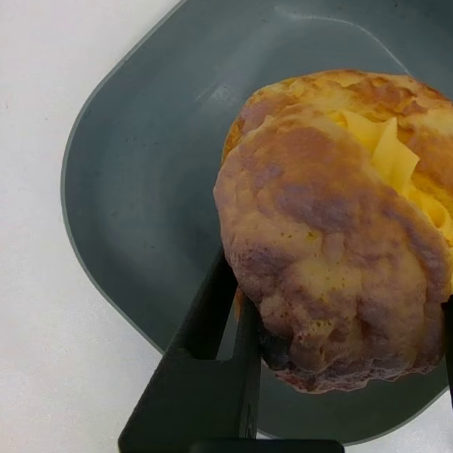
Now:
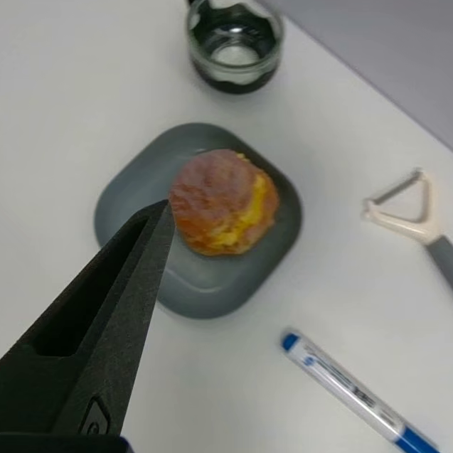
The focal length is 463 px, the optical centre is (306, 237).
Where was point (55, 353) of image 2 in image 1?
on the gripper
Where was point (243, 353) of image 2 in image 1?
[400, 452]
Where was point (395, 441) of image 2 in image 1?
out of view
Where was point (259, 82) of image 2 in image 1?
out of view
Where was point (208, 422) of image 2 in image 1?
out of view
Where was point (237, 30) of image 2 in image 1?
out of view
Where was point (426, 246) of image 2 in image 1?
out of view
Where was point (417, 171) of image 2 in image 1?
out of view
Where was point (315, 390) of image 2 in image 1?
out of view
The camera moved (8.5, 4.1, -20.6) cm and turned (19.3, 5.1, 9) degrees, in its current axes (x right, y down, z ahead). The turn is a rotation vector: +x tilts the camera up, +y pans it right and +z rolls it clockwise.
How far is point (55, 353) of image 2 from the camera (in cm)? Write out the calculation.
Match in image 1: it moves with the camera, so can't triangulate
Depth ≈ 7.8 cm
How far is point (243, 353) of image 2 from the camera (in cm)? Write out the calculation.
Match in image 1: (400, 452)
Lens distortion: small
With the camera's turn undone = (400, 452) rotated by (-19.3, -5.1, -9) degrees = (430, 658)
Shift in y = 658 − 353 = 305 px
Pixels from centre = 658 − 237 = 421 px
Depth = (focal length × move down − pixels from centre × move ahead) ÷ shift = (463 × 4.1 − 421 × (-20.6)) ÷ 305 = (1898.3 − (-8672.6)) ÷ 305 = 10570.9 ÷ 305 = 34.7 cm
